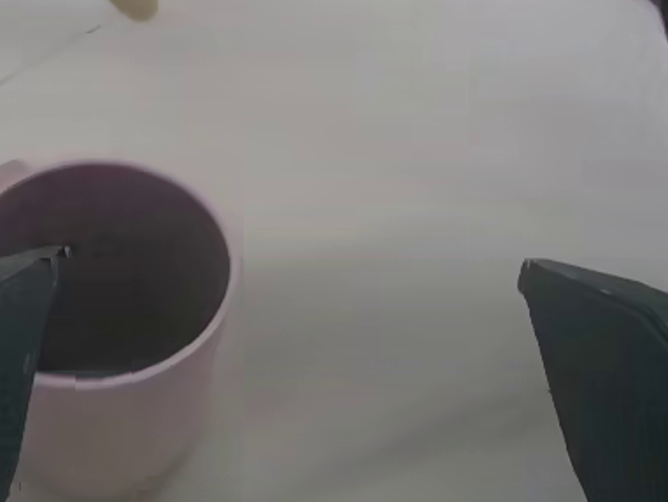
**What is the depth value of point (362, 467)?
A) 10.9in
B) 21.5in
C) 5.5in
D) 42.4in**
A) 10.9in

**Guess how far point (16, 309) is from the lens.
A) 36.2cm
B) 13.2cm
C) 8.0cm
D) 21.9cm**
C) 8.0cm

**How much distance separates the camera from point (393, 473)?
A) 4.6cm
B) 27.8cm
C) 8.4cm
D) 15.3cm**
B) 27.8cm

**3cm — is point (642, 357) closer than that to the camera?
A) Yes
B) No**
B) No

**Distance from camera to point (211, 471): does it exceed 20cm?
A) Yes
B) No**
A) Yes

